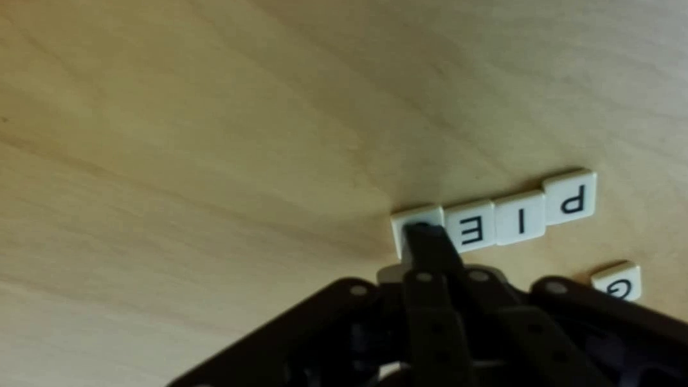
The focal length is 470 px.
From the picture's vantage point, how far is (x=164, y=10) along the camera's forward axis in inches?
5.15

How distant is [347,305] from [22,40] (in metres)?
0.114

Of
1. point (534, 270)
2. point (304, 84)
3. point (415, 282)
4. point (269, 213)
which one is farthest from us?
point (534, 270)

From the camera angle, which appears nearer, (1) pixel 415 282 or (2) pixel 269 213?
(1) pixel 415 282

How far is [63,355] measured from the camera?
0.184 m

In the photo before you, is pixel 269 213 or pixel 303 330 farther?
pixel 269 213

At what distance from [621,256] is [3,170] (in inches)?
8.95

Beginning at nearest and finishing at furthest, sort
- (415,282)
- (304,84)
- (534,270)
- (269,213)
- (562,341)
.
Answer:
(562,341), (415,282), (304,84), (269,213), (534,270)

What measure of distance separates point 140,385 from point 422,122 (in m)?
0.158

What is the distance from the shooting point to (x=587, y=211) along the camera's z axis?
177mm

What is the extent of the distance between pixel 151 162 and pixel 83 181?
2.3 cm

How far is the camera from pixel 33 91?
0.137 m

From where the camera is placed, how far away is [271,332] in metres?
0.103

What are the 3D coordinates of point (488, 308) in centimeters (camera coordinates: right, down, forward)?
(3.4, 2.7, 11.1)

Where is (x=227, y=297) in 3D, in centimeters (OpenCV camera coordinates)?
(-4.5, 4.0, 18.0)

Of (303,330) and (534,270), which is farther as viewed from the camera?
(534,270)

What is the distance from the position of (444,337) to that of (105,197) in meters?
0.119

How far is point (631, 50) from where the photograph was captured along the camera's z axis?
152 mm

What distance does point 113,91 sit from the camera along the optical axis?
0.139 metres

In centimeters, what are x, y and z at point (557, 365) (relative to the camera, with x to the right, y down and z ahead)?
(3.9, 3.2, 8.6)

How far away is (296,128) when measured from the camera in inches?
5.97

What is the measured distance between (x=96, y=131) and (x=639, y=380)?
15.8 centimetres

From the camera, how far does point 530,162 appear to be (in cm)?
16.8
